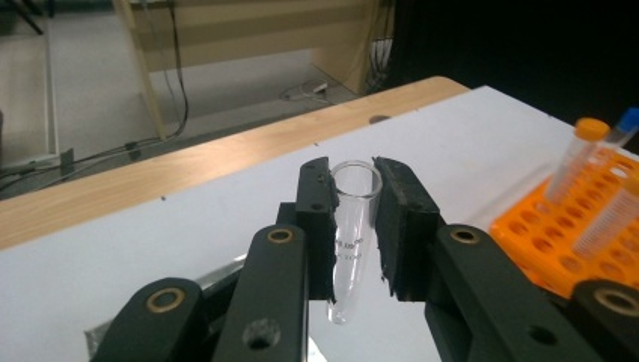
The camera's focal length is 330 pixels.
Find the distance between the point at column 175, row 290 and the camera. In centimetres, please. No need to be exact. Maybe 6 cm.
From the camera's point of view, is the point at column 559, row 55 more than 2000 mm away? No.
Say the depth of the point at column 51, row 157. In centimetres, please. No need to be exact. About 143 cm.
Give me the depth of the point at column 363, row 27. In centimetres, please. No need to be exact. It's 178 cm away.
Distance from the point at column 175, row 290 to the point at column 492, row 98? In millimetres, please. Straight line: 642 mm.
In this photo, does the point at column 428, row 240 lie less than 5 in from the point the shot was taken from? Yes.
